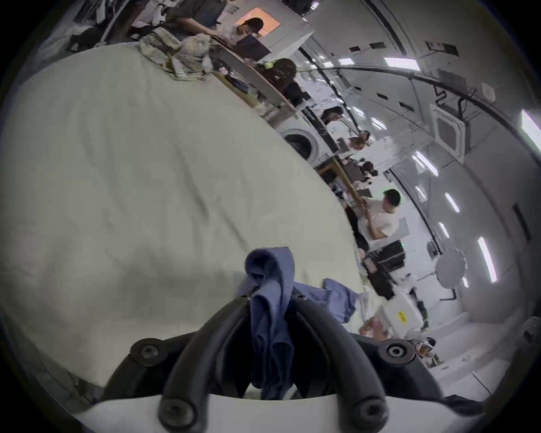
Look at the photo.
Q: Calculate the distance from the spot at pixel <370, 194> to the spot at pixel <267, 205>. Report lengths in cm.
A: around 251.9cm
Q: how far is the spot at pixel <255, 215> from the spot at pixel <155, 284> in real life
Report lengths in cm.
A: around 26.1cm
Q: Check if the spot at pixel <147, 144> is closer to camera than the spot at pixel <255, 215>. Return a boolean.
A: true
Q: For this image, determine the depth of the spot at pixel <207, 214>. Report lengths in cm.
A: around 26.9cm
